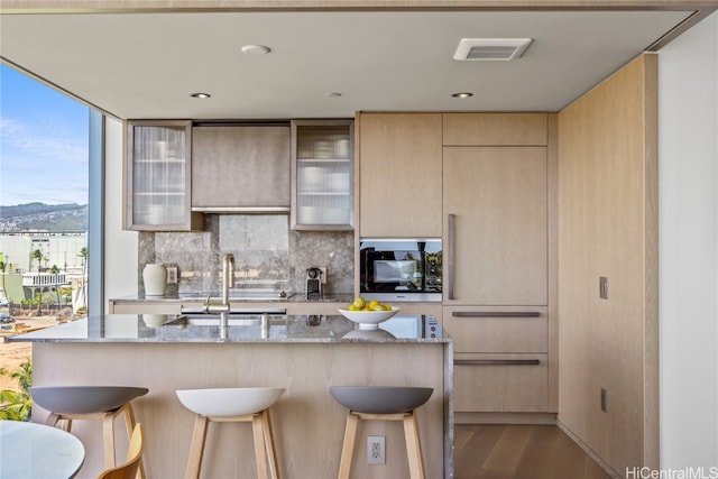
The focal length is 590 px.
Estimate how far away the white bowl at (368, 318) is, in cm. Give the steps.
Opposite edges: (338, 311), (398, 309)
Actual span: about 29.5 cm
Span in the image = sqrt((398 - 338)^2 + (311 - 309)^2) = 60 px
Depth = focal length * actual span / span in the image = 590 * 29.5 / 60 = 290.1 cm
